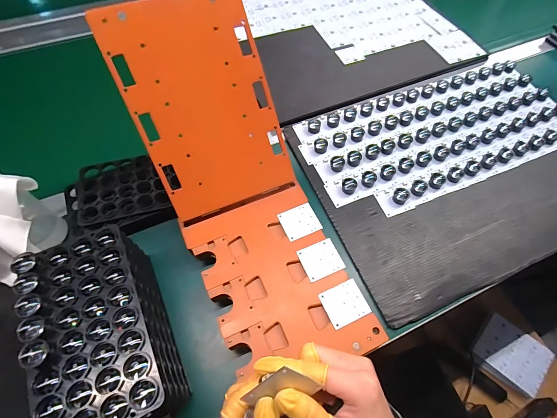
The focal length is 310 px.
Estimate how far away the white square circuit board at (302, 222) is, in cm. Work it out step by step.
Endpoints: (283, 229), (316, 215)
Actual span ≈ 4.7 cm
Apparent span = √((316 − 283)² + (229 − 215)²) = 36 px
Depth = focal length × actual span ÷ apparent span = 310 × 4.7 ÷ 36 = 40.5 cm
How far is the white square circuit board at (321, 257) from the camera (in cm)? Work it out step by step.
Endpoints: (303, 269), (338, 253)
Actual span ≈ 4.8 cm
Apparent span = √((338 − 303)² + (269 − 253)²) = 38 px
Depth = focal length × actual span ÷ apparent span = 310 × 4.8 ÷ 38 = 39.2 cm
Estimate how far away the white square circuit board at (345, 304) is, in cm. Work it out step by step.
Endpoints: (326, 313), (362, 294)
Actual span ≈ 4.7 cm
Apparent span = √((362 − 326)² + (313 − 294)²) = 41 px
Depth = focal length × actual span ÷ apparent span = 310 × 4.7 ÷ 41 = 35.5 cm
